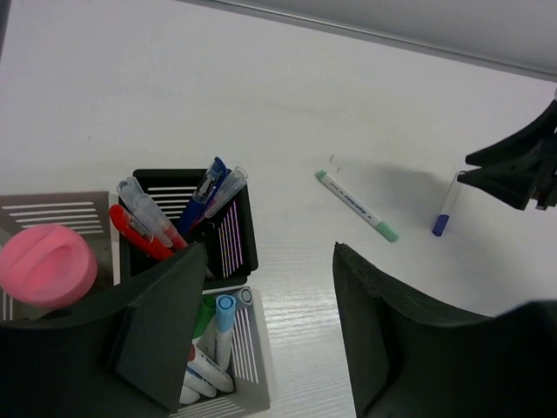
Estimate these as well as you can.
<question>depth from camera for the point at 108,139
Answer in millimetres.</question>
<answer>335 millimetres</answer>
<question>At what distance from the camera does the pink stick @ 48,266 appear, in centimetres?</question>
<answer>16.9 centimetres</answer>
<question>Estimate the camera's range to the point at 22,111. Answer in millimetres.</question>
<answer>317 millimetres</answer>
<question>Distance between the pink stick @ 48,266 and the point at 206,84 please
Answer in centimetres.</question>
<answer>29.2 centimetres</answer>
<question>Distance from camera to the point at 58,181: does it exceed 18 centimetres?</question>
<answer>Yep</answer>
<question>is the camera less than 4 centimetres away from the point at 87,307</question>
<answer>Nope</answer>
